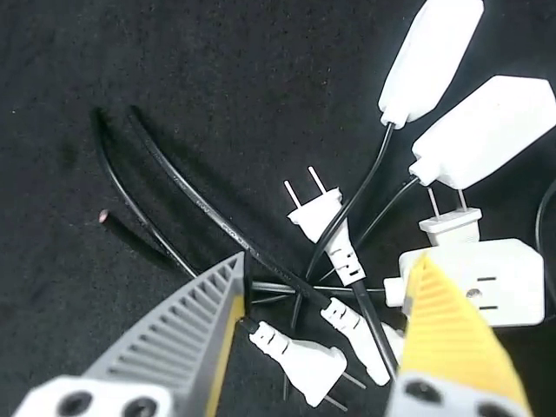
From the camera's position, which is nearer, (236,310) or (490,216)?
(236,310)

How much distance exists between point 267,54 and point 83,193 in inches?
4.19

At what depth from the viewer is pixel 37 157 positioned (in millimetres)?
184

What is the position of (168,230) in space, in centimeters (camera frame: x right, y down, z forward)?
(-4.6, 1.2, 18.1)

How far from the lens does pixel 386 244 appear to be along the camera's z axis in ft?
0.586

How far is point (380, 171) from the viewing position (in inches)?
7.12

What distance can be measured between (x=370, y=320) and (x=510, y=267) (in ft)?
0.183

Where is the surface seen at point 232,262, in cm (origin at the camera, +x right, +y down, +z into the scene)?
(-1.1, 1.8, 12.2)

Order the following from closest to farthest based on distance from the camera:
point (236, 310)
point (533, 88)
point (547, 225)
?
point (236, 310) < point (533, 88) < point (547, 225)

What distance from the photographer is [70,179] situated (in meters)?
0.183

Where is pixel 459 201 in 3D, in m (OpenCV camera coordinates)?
(0.084, -0.001, 0.176)

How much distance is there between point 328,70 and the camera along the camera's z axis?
184 mm

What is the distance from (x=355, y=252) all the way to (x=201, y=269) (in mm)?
70

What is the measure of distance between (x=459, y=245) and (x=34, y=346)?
0.626ft

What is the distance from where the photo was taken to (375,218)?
0.564 ft

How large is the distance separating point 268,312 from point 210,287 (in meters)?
0.074

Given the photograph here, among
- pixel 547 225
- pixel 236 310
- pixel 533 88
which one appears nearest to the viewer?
pixel 236 310

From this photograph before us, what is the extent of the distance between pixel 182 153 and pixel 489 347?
5.57 inches

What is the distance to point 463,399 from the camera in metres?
0.071

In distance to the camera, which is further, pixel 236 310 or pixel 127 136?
pixel 127 136

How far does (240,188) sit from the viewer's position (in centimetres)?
18.2

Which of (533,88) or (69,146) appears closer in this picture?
(533,88)

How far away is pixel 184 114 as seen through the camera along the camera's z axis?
7.25 inches
